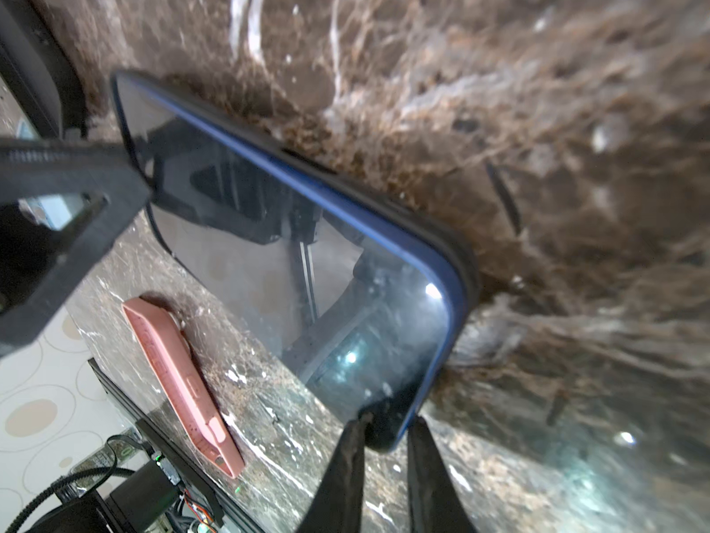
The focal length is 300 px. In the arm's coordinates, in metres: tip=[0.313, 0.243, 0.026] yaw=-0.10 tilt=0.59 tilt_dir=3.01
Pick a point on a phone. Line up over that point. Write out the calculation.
Phone: pixel (313, 276)
Where the gripper would land: (383, 434)
Offset right in the picture ≈ -0.022 m
Offset up in the picture ≈ 0.048 m
Picture right, in the arm's axes = (cos(yaw), sin(yaw)) = (cos(-0.10), sin(-0.10)) = (0.995, -0.100)
Picture up, in the arm's axes = (-sin(yaw), cos(yaw)) = (0.100, 0.995)
Move = offset right × picture right + offset up × picture up = -0.022 × (0.995, -0.100) + 0.048 × (0.100, 0.995) = (-0.017, 0.050) m
Goal = tip + move = (0.313, 0.243) + (-0.017, 0.050) = (0.296, 0.293) m
Distance to move = √((-0.017)² + 0.050²) = 0.053 m
Lined up before the move (within 0.02 m)? 0.053 ≥ 0.02, so no
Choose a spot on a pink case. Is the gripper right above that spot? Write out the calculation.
Pink case: pixel (166, 348)
Where the gripper would land: (383, 434)
Offset right in the picture ≈ -0.169 m
Offset up in the picture ≈ -0.045 m (as if seen from straight overhead; perspective puts the point's pixel above the landing spot)
Picture right, in the arm's axes = (cos(yaw), sin(yaw)) = (cos(-0.10), sin(-0.10)) = (0.995, -0.100)
Picture up, in the arm's axes = (-sin(yaw), cos(yaw)) = (0.100, 0.995)
Move = offset right × picture right + offset up × picture up = -0.169 × (0.995, -0.100) + (-0.045) × (0.100, 0.995) = (-0.173, -0.028) m
Goal = tip + move = (0.313, 0.243) + (-0.173, -0.028) = (0.140, 0.215) m
Distance to move = √((-0.173)² + (-0.028)²) = 0.175 m
Lined up (within 0.02 m)? 0.175 ≥ 0.02, so no
